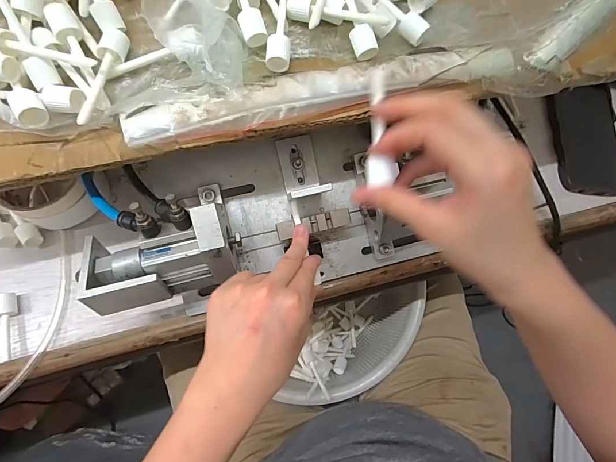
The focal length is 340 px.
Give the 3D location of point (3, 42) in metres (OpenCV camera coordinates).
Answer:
(-0.213, -0.132, 0.238)

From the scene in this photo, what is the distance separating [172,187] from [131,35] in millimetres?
130

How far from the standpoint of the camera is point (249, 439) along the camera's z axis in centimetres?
44.9

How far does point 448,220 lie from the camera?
7.75 inches

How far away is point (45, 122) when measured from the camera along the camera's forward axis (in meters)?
0.24

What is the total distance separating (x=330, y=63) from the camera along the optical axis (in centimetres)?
27.2

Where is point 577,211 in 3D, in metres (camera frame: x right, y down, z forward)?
(0.322, -0.024, 0.400)

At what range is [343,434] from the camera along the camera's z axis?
367 millimetres

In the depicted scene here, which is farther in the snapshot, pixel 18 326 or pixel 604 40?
pixel 18 326

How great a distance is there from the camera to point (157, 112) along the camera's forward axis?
9.66 inches

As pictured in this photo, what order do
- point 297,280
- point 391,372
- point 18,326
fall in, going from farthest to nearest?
point 391,372 → point 18,326 → point 297,280

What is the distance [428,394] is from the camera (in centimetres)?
46.7

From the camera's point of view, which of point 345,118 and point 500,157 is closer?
point 500,157

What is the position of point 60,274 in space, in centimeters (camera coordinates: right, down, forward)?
(-26.0, 4.5, 36.2)

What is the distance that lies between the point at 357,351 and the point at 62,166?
20.20 inches

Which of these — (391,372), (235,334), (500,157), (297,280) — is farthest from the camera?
(391,372)

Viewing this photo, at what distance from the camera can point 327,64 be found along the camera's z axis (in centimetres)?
27.1

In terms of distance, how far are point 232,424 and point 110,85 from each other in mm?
260

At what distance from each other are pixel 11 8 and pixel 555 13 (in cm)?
42.3

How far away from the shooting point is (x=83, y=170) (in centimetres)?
25.3

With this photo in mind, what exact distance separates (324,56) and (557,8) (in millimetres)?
203

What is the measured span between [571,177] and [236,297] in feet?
1.40

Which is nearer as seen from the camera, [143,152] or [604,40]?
[143,152]
